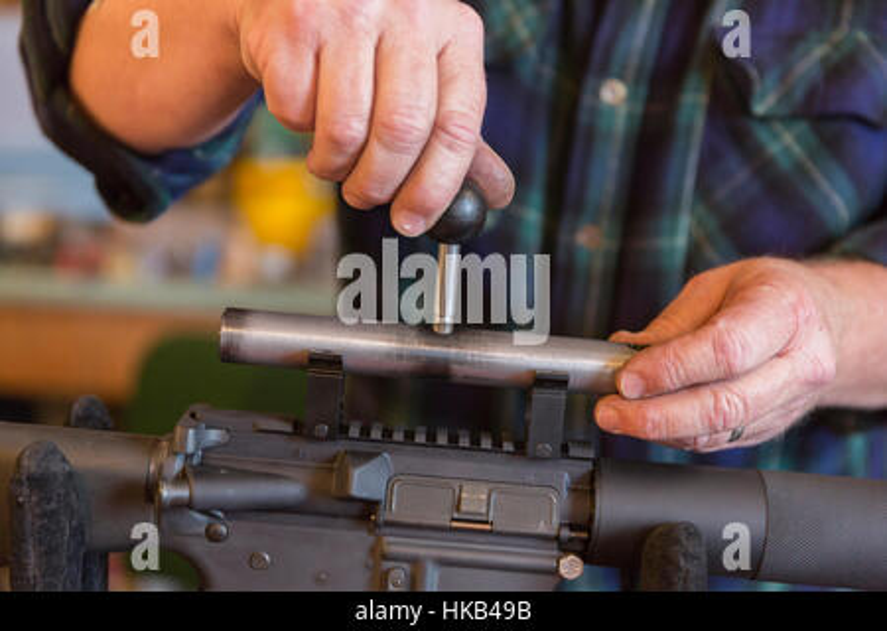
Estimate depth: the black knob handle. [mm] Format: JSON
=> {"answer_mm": 603}
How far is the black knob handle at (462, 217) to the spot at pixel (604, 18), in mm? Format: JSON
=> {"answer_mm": 272}
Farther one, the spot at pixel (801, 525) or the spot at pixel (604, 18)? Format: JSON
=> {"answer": "spot at pixel (604, 18)"}
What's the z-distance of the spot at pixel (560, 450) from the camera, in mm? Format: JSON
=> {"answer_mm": 639}
